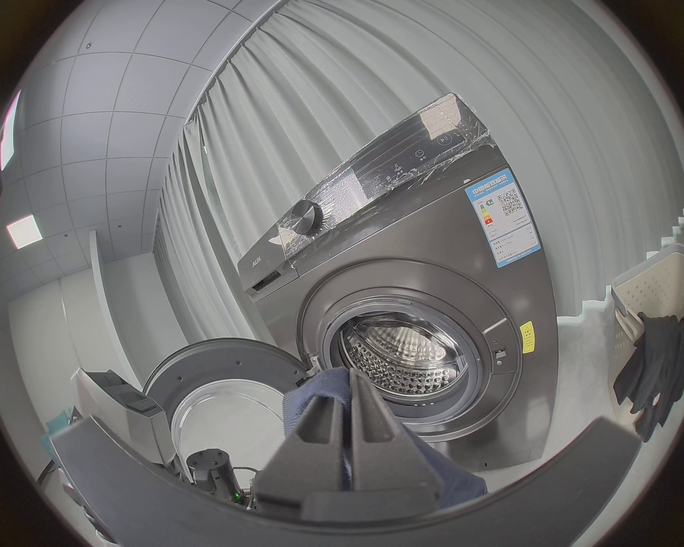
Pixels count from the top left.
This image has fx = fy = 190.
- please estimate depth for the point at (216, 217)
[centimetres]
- Its depth is about 122 centimetres.
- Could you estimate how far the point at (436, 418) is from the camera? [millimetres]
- Roughly 302 millimetres.
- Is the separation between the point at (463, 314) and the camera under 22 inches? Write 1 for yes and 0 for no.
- 1
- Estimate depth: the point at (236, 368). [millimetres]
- The point at (236, 368) sits about 325 millimetres away.
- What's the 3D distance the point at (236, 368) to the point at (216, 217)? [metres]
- Approximately 1.32 metres.
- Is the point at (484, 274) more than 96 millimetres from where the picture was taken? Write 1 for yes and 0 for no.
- 1
